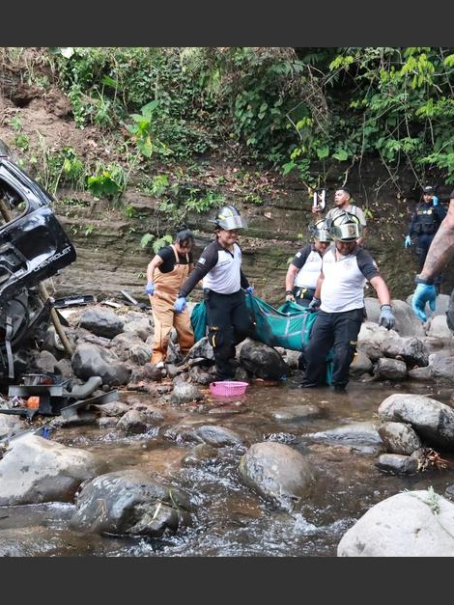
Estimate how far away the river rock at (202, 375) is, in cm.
747.1
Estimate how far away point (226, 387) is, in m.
6.77
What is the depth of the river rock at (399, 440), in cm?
463.3
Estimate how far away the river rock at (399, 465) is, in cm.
437.5
